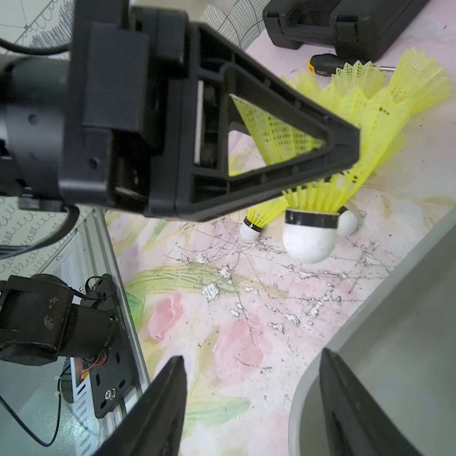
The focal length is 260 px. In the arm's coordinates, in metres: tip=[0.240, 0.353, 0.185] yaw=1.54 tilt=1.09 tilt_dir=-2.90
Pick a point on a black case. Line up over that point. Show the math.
Black case: pixel (358, 26)
Where the gripper would land: (340, 385)
Offset right in the image: about 0.100 m
Offset up in the image: about 0.359 m
Image right, in the arm's axes = (cos(yaw), sin(yaw)) = (cos(1.54), sin(1.54)) = (0.031, 1.000)
Image up, in the arm's axes = (-sin(yaw), cos(yaw)) = (-1.000, 0.031)
Move = offset right * image right + offset up * image up = 0.100 * (0.031, 1.000) + 0.359 * (-1.000, 0.031) = (-0.356, 0.111) m
Goal = tip + move = (0.240, 0.353) + (-0.356, 0.111) = (-0.116, 0.464) m
Distance to move = sqrt((-0.356)^2 + 0.111^2) = 0.373 m
Lined up before the move (within 0.02 m)? 0.373 >= 0.02, so no
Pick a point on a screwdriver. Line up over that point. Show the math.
Screwdriver: pixel (323, 64)
Where the gripper would land: (340, 385)
Offset right in the image: about 0.049 m (as if seen from straight overhead; perspective puts the point's pixel left of the landing spot)
Offset up in the image: about 0.377 m
Image right, in the arm's axes = (cos(yaw), sin(yaw)) = (cos(1.54), sin(1.54)) = (0.031, 1.000)
Image up, in the arm's axes = (-sin(yaw), cos(yaw)) = (-1.000, 0.031)
Move = offset right * image right + offset up * image up = 0.049 * (0.031, 1.000) + 0.377 * (-1.000, 0.031) = (-0.375, 0.061) m
Goal = tip + move = (0.240, 0.353) + (-0.375, 0.061) = (-0.135, 0.414) m
Distance to move = sqrt((-0.375)^2 + 0.061^2) = 0.380 m
Lined up before the move (within 0.02 m)? 0.380 >= 0.02, so no
